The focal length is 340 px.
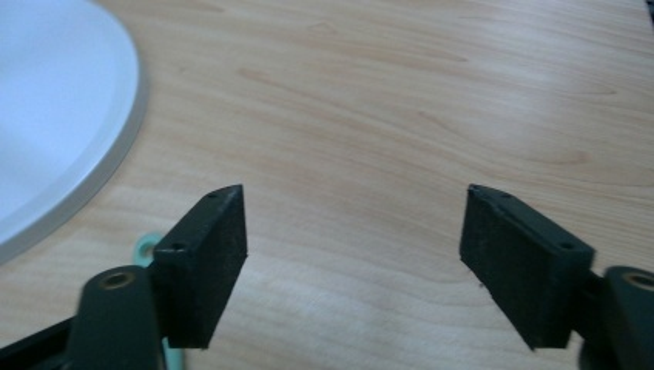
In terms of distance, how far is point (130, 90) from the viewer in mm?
186

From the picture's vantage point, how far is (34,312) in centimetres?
14.0

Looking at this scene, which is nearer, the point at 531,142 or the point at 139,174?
the point at 139,174

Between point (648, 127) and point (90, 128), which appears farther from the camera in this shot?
point (648, 127)

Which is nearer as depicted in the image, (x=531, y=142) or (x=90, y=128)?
(x=90, y=128)

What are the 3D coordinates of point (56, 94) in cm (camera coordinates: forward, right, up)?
(18.3, -14.9, 5.0)

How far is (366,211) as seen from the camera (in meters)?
0.168

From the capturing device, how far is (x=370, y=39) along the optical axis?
0.231 meters

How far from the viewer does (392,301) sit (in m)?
0.148

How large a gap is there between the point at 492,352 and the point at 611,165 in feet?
0.436

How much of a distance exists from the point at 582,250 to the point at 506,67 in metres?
0.195

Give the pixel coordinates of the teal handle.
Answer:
(147,248)

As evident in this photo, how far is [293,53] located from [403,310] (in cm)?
17.0

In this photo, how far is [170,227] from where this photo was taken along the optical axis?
0.160 m

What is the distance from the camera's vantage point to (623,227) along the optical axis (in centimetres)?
17.1

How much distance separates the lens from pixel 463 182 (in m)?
0.179

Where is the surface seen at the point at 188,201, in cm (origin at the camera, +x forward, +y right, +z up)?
(16.6, -6.8, -0.8)

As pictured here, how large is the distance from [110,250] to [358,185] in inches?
4.82
